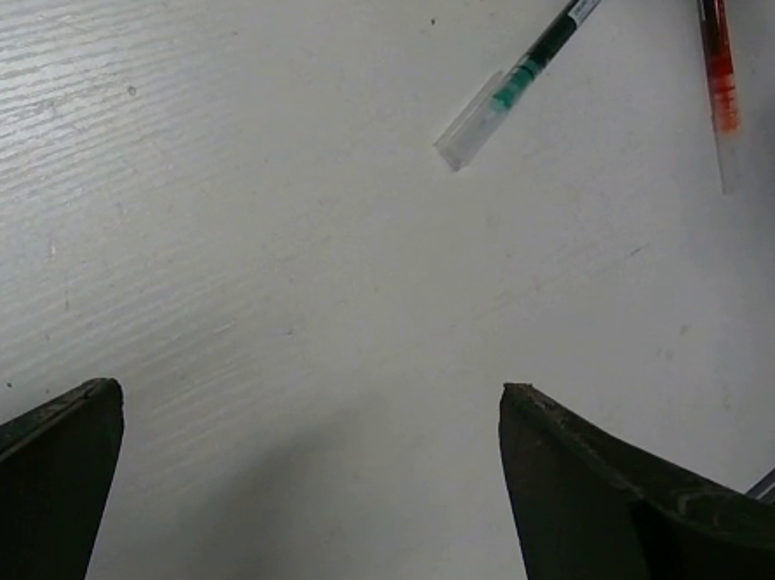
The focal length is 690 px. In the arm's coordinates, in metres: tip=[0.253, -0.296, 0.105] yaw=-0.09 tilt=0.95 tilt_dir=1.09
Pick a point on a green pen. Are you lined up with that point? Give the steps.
Green pen: pixel (540, 53)
Where the gripper would land if lowered vertically: (189, 361)
Gap right in the picture ≈ 0.144 m
Gap up in the picture ≈ 0.122 m
Picture right, in the arm's axes = (cos(yaw), sin(yaw)) = (cos(-0.09), sin(-0.09)) = (0.996, -0.090)
Picture up, in the arm's axes = (-sin(yaw), cos(yaw)) = (0.090, 0.996)
Move = gap right × picture right + gap up × picture up = 0.144 × (0.996, -0.090) + 0.122 × (0.090, 0.996) = (0.154, 0.109) m
Target = tip + move = (0.253, -0.296) + (0.154, 0.109) = (0.407, -0.187) m
Distance to move = √(0.154² + 0.109²) = 0.189 m
Lined up (within 0.02 m)? 0.189 ≥ 0.02, so no
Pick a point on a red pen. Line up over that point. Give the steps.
Red pen: pixel (713, 35)
Where the gripper would land if lowered vertically: (189, 361)
Gap right in the picture ≈ 0.252 m
Gap up in the picture ≈ 0.147 m
Picture right, in the arm's axes = (cos(yaw), sin(yaw)) = (cos(-0.09), sin(-0.09)) = (0.996, -0.090)
Picture up, in the arm's axes = (-sin(yaw), cos(yaw)) = (0.090, 0.996)
Move = gap right × picture right + gap up × picture up = 0.252 × (0.996, -0.090) + 0.147 × (0.090, 0.996) = (0.264, 0.124) m
Target = tip + move = (0.253, -0.296) + (0.264, 0.124) = (0.517, -0.172) m
Distance to move = √(0.264² + 0.124²) = 0.292 m
Lined up to begin with (within 0.02 m)? 0.292 ≥ 0.02, so no
